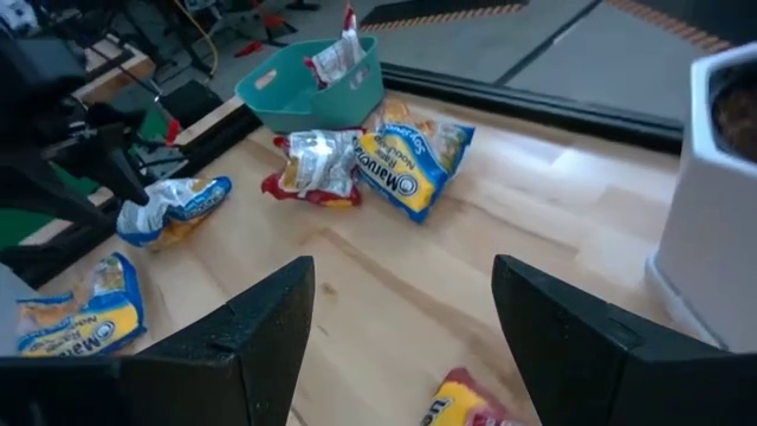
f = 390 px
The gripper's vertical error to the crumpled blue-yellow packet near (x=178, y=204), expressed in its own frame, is 10.0 cm down.
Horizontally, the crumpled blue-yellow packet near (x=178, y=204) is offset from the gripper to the left.
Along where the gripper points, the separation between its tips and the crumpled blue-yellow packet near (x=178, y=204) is 33.8 cm.
